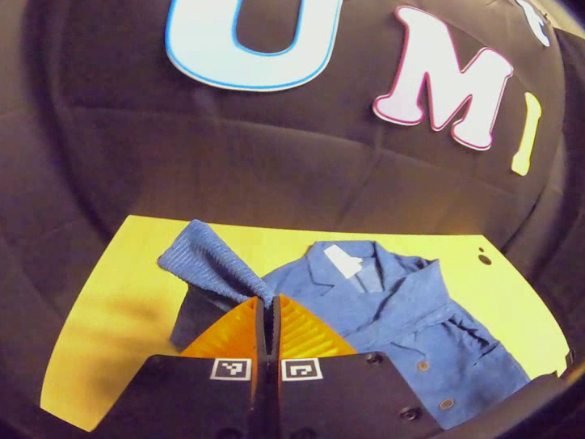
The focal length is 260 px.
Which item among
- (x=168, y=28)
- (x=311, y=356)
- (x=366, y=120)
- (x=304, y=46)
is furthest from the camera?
(x=366, y=120)

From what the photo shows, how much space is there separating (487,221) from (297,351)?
916 mm

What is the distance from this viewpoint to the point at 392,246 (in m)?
0.611

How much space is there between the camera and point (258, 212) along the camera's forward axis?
1.831 feet

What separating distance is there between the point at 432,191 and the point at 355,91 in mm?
344

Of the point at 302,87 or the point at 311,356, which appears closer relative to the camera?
the point at 311,356

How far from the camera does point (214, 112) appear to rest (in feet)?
1.270

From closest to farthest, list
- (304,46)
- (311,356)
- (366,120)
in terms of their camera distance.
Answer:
(311,356) → (304,46) → (366,120)

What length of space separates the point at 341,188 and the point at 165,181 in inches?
14.53

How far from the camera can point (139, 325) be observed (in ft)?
1.015

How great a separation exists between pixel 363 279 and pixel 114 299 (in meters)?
0.463

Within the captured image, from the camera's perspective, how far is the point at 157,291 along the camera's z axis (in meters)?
0.379

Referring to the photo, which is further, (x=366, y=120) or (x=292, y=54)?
(x=366, y=120)

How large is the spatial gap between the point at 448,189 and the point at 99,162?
0.815m

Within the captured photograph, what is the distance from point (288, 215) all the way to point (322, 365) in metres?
0.511

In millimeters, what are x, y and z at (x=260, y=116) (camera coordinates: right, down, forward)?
(-52, -200, 410)

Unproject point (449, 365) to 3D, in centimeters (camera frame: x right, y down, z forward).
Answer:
(26.1, 26.9, 29.3)

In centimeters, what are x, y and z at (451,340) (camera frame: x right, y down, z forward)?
(29.1, 24.8, 35.0)

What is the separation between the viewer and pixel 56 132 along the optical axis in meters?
0.324

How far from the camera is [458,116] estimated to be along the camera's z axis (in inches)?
17.40

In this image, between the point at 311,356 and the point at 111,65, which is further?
the point at 111,65

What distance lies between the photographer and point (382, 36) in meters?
0.332

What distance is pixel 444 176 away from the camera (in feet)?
1.804
